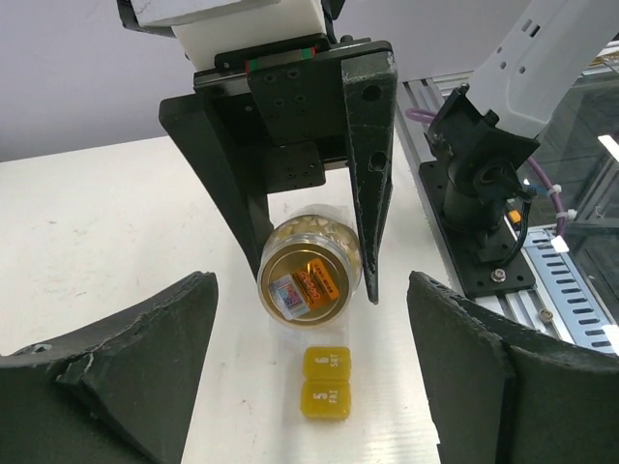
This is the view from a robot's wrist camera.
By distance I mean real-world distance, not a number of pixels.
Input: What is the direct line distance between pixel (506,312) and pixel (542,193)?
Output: 17 centimeters
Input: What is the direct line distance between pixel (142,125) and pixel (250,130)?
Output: 54 centimeters
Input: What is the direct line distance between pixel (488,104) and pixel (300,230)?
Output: 23 centimeters
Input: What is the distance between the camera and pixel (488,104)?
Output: 31 centimeters
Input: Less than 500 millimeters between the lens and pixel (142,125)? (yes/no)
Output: No
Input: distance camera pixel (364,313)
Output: 38 centimeters
